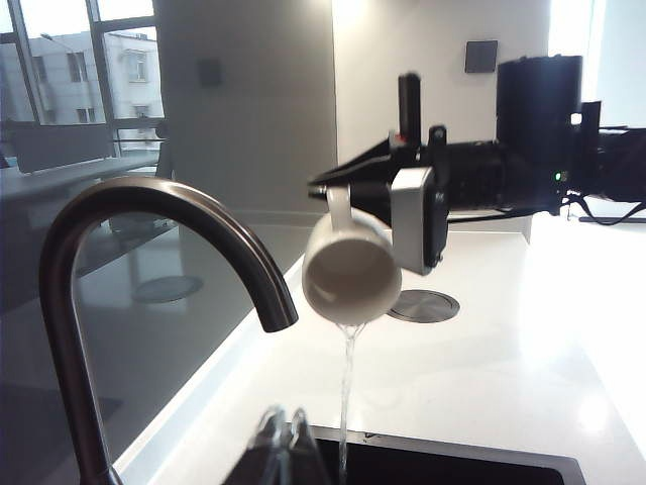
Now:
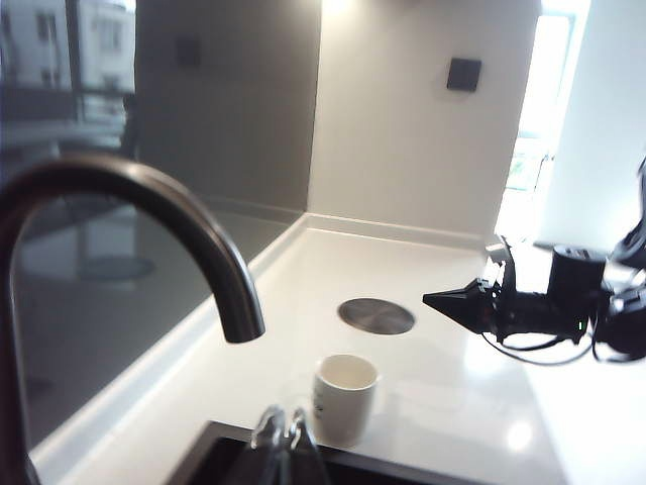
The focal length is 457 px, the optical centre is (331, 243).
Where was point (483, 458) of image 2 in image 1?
[546, 433]
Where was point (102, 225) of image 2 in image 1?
[149, 247]
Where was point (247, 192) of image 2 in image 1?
[279, 201]
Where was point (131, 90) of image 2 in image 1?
[161, 117]
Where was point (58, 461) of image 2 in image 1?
[138, 471]
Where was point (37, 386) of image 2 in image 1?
[109, 402]
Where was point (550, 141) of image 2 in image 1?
hidden
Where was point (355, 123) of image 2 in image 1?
[376, 120]
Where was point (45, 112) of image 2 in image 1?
[87, 148]
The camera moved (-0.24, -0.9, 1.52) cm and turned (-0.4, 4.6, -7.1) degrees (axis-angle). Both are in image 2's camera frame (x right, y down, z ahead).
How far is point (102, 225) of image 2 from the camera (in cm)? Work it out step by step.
Same point in image 1: (149, 247)
Lens distortion: small
Without the rotation = (149, 247) rotated by (0.4, -4.6, 7.1) degrees = (106, 218)
Shift in y = 218 - 225 = -7 px, too small to triangulate
Estimated depth: about 56.1 cm
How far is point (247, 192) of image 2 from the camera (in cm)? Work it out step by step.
Same point in image 1: (279, 201)
Lens distortion: small
Without the rotation = (279, 201) rotated by (0.4, -4.6, 7.1) degrees = (247, 189)
Shift in y = 189 - 192 = -3 px, too small to triangulate
Estimated depth: about 103.0 cm
